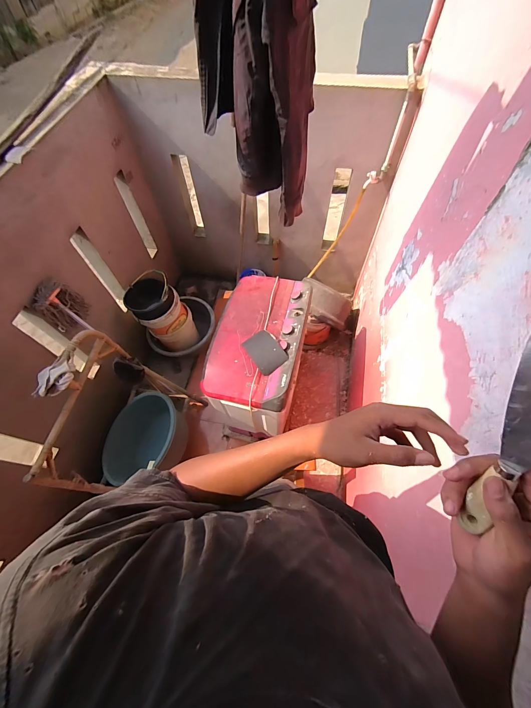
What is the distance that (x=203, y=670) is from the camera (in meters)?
0.16

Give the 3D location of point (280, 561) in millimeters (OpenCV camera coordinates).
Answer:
(13, 170, 239)

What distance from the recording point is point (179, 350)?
219.2 centimetres

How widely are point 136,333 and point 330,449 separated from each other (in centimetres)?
207.0

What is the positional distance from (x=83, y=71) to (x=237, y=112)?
4.810 ft

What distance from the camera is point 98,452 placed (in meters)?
1.89

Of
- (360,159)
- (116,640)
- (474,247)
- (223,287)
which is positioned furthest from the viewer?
(223,287)

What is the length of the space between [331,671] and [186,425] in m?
1.79

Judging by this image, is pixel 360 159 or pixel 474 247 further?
pixel 360 159

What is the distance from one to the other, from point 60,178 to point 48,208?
0.572 feet

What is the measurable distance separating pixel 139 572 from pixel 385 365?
128.6 cm

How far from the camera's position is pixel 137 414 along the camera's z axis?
193.2 cm

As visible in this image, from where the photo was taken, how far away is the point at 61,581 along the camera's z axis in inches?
6.66

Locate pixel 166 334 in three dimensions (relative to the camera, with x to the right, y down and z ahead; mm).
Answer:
(-686, -137, 2013)

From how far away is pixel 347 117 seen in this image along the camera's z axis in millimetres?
1492

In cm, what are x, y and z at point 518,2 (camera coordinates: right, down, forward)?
(58.2, -81.0, 67.2)

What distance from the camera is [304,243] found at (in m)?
2.18

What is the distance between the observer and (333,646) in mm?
194

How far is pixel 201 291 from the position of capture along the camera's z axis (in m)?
2.66

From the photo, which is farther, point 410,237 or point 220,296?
point 220,296

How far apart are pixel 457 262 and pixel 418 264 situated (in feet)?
1.03

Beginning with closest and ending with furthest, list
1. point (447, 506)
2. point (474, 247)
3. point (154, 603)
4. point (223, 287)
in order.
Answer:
point (154, 603) < point (447, 506) < point (474, 247) < point (223, 287)
